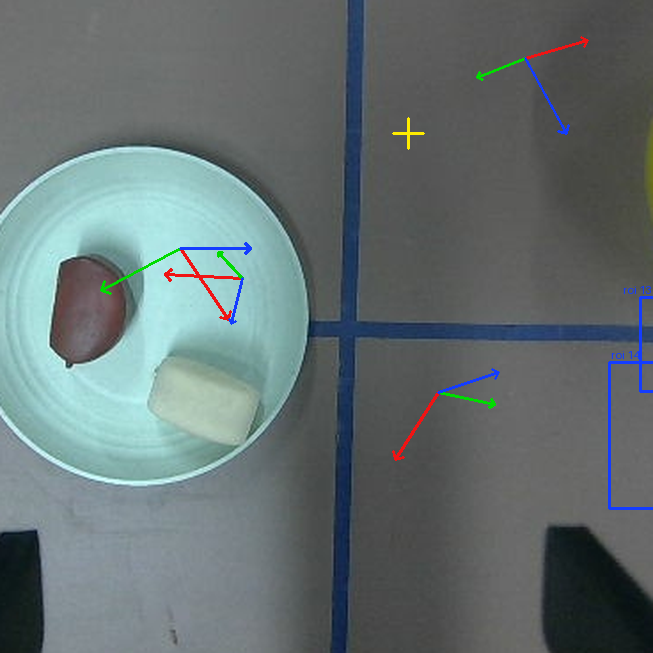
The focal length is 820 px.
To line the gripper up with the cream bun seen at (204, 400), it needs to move 2.3cm left.
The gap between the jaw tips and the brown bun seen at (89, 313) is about 32.1cm.
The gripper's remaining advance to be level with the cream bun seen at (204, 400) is 29.8cm.
